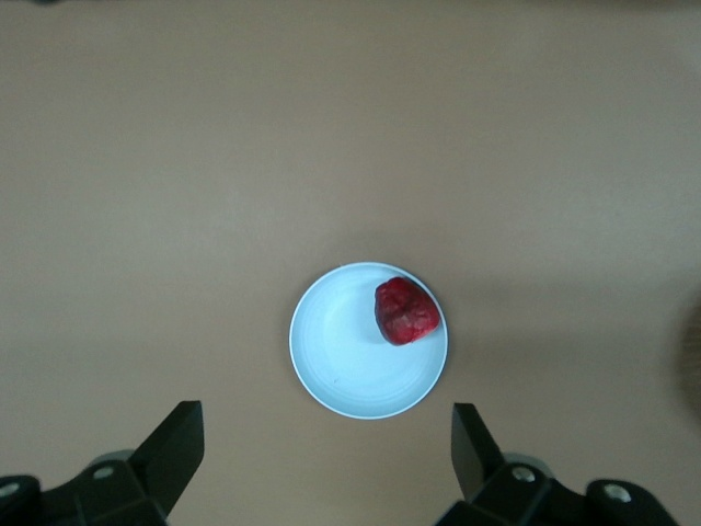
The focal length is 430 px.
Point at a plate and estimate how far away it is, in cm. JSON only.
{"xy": [364, 377], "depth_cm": 56.0}
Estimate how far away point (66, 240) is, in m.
0.574
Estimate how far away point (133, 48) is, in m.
0.561
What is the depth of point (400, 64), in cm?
54.7
